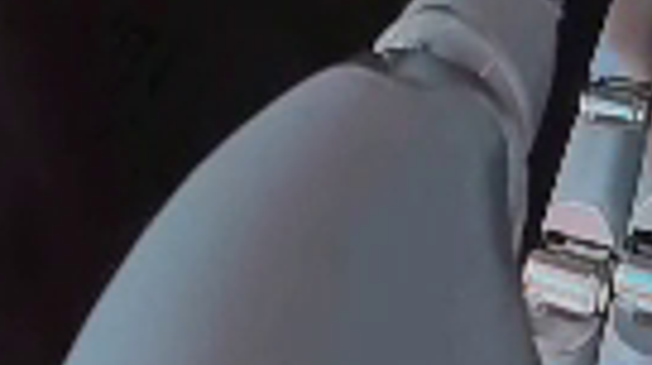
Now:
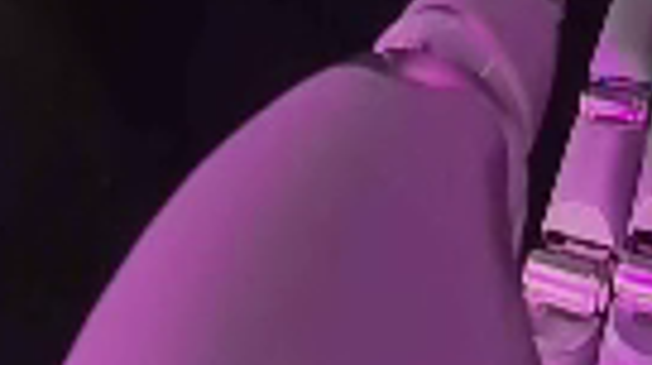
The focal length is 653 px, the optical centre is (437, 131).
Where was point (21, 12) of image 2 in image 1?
[13, 36]
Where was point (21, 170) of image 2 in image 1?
[11, 196]
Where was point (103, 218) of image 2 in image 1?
[92, 248]
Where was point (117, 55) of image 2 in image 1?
[108, 83]
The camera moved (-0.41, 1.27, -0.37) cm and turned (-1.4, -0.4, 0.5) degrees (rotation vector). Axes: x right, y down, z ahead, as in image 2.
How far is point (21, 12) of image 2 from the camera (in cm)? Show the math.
In image 1: (13, 36)
Lens distortion: too large to triangulate
Estimated depth ≈ 76.8 cm
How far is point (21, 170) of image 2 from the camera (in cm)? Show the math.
In image 1: (11, 196)
Lens distortion: too large to triangulate
Estimated depth ≈ 70.6 cm
